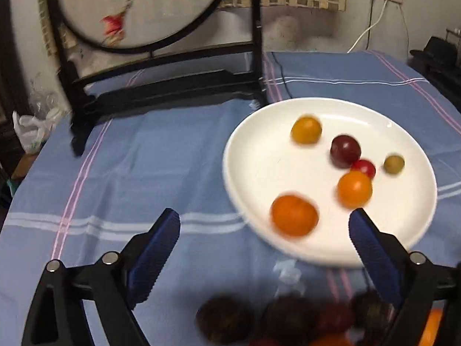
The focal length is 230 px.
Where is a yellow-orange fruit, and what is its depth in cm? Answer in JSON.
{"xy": [306, 130], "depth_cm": 28.9}
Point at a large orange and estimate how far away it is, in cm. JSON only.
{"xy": [295, 216], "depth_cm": 18.3}
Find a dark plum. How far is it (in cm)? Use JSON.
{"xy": [345, 150], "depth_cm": 25.2}
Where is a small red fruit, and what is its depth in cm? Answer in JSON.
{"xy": [365, 167], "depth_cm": 23.7}
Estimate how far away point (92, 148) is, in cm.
30.6
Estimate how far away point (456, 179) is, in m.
0.250
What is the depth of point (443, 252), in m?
0.175
